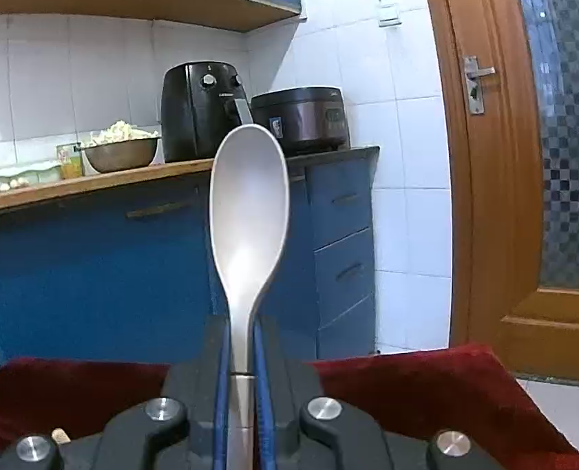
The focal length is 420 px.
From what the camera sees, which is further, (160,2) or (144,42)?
(144,42)

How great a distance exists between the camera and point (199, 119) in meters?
1.076

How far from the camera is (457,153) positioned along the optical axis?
49.09 inches

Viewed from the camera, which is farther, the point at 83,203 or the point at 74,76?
the point at 74,76

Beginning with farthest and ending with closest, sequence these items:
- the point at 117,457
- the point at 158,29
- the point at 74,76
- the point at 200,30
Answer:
the point at 200,30, the point at 158,29, the point at 74,76, the point at 117,457

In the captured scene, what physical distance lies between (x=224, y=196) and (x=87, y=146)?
911mm

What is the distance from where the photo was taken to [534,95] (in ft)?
3.477

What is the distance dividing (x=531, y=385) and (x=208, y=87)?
4.498 feet

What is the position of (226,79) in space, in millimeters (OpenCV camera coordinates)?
(-170, -432, 1109)

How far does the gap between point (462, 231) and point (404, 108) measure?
443 mm

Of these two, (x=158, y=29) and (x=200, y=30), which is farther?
(x=200, y=30)

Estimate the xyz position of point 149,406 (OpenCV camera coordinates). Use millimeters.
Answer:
(-27, 35, 76)

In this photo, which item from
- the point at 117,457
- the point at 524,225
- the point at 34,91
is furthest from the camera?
the point at 524,225

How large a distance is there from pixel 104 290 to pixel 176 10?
3.256ft

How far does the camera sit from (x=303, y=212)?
1.127m

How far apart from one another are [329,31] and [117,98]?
784 mm

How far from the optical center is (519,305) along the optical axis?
1221 millimetres

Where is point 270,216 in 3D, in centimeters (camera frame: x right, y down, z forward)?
(-0.6, -0.6, 12.9)

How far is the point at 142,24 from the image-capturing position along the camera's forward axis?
1227mm

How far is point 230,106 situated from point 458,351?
0.892 metres

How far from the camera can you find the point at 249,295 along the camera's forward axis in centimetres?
12.0

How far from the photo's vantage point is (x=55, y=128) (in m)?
1.032

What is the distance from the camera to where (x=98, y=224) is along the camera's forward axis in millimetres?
662
